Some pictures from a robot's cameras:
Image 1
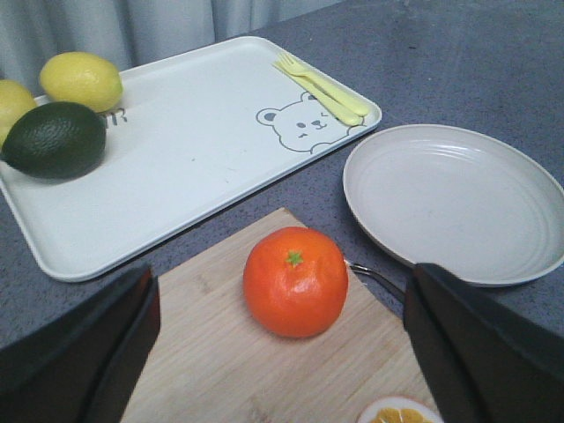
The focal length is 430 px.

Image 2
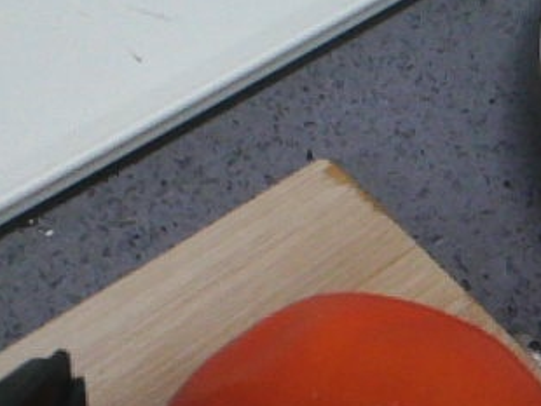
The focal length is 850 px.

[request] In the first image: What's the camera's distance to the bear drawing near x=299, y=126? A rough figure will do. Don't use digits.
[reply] four hundred eighty-nine millimetres
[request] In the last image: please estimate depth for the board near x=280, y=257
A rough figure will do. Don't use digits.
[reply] one hundred ninety-two millimetres
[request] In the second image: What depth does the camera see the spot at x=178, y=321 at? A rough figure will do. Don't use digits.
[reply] one hundred eighty-four millimetres
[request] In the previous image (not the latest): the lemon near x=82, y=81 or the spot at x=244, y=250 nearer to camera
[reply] the spot at x=244, y=250
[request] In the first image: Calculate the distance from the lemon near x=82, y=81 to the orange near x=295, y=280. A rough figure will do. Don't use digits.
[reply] three hundred twenty-three millimetres
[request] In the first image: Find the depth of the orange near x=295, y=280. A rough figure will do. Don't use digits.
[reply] two hundred sixty-five millimetres
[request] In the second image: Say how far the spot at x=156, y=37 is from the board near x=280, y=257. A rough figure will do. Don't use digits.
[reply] ninety-two millimetres
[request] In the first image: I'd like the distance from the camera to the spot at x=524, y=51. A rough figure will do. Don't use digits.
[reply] six hundred fifty-four millimetres
